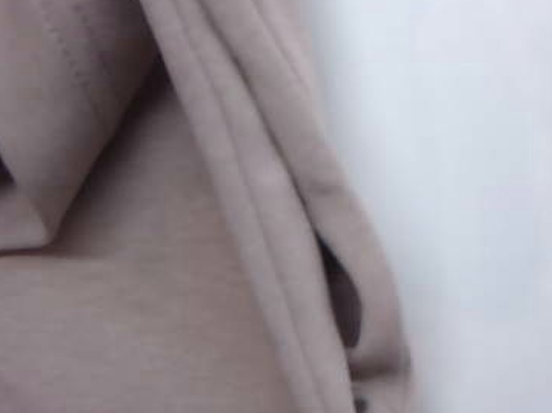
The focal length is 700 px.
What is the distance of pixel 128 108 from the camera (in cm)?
15.5

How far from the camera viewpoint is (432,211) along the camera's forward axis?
14.2 centimetres

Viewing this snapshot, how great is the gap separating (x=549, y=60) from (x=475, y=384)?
67 millimetres

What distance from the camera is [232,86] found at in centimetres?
11.8

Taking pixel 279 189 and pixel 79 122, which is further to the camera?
pixel 79 122

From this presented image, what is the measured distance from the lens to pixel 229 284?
0.480 ft

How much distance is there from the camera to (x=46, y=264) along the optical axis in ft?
0.529

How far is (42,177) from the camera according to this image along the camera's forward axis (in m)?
0.146

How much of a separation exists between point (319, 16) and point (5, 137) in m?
0.067

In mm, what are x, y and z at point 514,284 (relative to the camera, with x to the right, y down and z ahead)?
(48, 16, 136)

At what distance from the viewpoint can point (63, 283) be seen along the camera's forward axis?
15.9 cm

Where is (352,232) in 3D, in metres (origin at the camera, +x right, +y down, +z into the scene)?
(0.013, 0.005, 0.120)

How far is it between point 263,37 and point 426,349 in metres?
0.071

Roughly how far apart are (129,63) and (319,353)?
69mm

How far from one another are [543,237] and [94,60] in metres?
0.094

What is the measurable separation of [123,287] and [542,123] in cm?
9.4

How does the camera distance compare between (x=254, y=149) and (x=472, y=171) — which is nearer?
(x=254, y=149)

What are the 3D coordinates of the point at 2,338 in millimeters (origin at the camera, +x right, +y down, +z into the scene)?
(-59, 29, 162)

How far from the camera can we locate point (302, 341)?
0.373ft

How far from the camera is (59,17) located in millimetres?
136

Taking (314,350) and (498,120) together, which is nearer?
(314,350)
